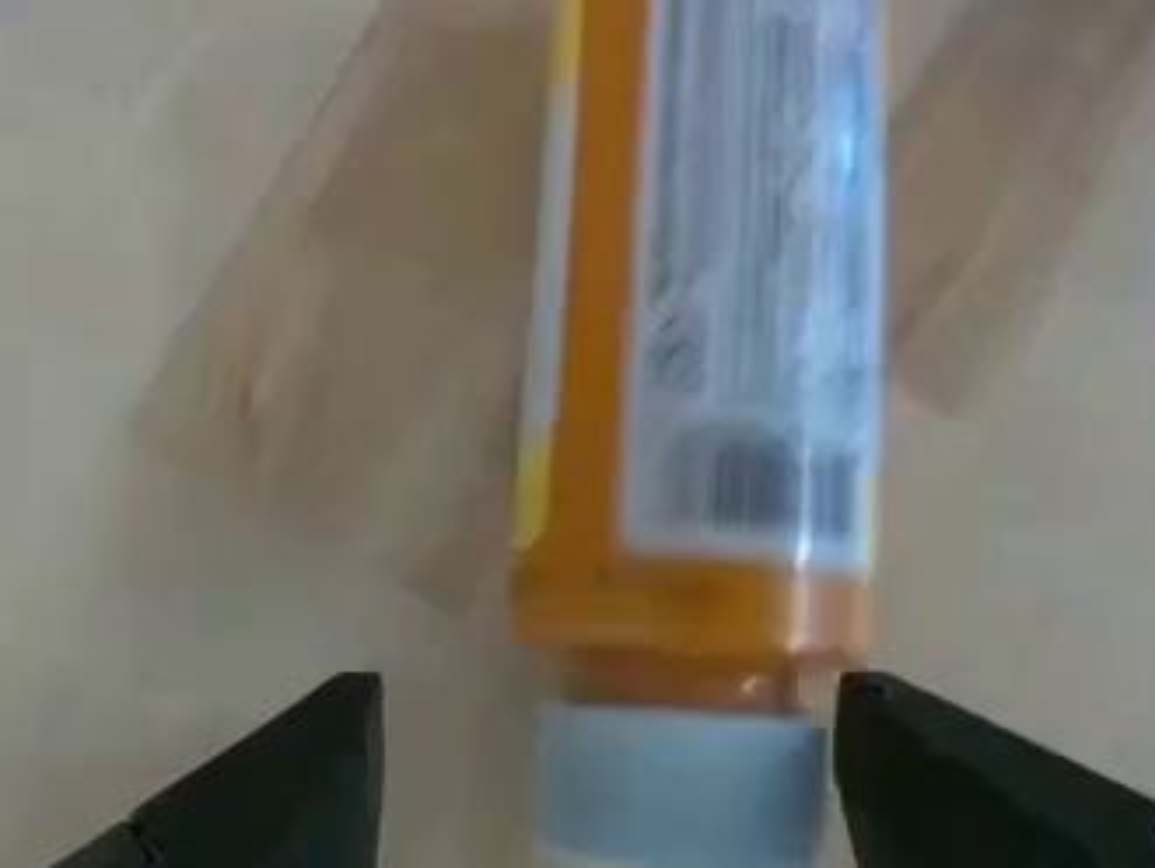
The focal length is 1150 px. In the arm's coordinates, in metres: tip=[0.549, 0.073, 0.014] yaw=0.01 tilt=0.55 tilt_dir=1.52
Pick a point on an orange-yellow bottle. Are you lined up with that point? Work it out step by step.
Orange-yellow bottle: pixel (698, 376)
Going straight down, the gripper lands at: (638, 739)
Error right in the image ≈ 0.003 m
Error up in the image ≈ 0.031 m
Image right, in the arm's axes = (cos(yaw), sin(yaw)) = (cos(0.01), sin(0.01)) = (1.000, 0.010)
Image up, in the arm's axes = (-sin(yaw), cos(yaw)) = (-0.010, 1.000)
Move = error right × image right + error up × image up = 0.003 × (1.000, 0.010) + 0.031 × (-0.010, 1.000) = (0.003, 0.031) m
New position = tip + move = (0.549, 0.073) + (0.003, 0.031) = (0.552, 0.104) m
Length of the move = √(0.003² + 0.031²) = 0.031 m
Lined up (within 0.02 m)? 0.031 ≥ 0.02, so no
